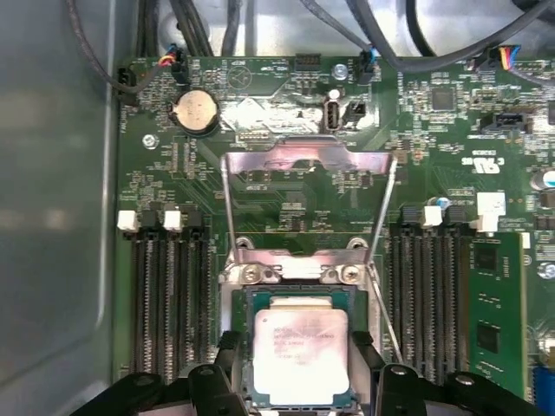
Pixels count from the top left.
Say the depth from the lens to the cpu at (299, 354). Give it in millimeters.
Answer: 154 mm.
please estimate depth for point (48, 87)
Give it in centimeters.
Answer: 12.2 cm.
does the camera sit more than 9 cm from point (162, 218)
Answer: Yes.
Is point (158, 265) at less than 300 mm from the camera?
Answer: Yes.
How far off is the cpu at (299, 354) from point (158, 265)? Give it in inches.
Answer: 3.1 in.
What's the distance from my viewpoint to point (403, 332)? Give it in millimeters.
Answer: 162 mm.
